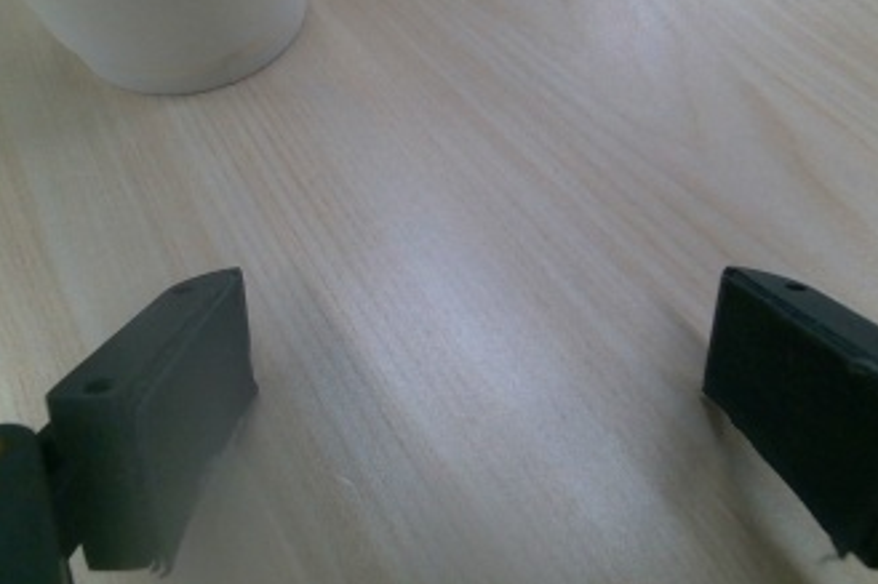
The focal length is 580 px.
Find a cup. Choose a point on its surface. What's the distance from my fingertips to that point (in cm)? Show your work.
Where the fingertips would meet: pixel (474, 299), depth ≈ 11.2 cm
Cup: pixel (164, 9), depth ≈ 11.8 cm
Ahead = object depth - fingertip depth = 11.8 - 11.2 = 0.6 cm
Right of the fingertips ≈ -6.3 cm
Down from the fingertips ≈ -5.9 cm
Straight-line distance = sqrt(ahead^2 + right^2 + down^2) = sqrt(0.6^2 + (-6.3)^2 + (-5.9)^2) = 8.7 cm
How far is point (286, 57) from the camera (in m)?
0.145
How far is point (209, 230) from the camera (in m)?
0.122
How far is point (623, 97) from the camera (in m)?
0.137
